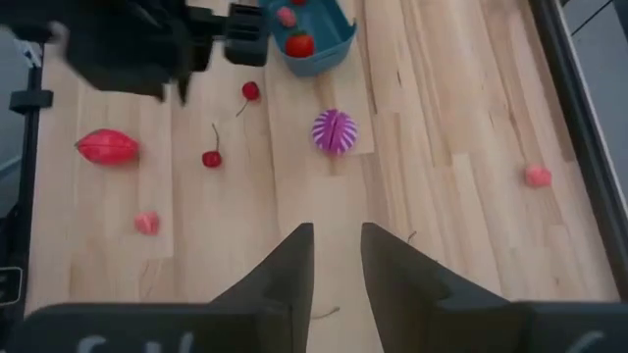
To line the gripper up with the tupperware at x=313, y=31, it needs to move 8 mm left.
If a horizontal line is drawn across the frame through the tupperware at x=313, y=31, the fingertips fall below it.
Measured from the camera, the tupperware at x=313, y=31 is 457 mm away.
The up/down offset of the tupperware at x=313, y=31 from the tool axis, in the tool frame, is 95 mm up.
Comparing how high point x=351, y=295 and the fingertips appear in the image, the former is lower.
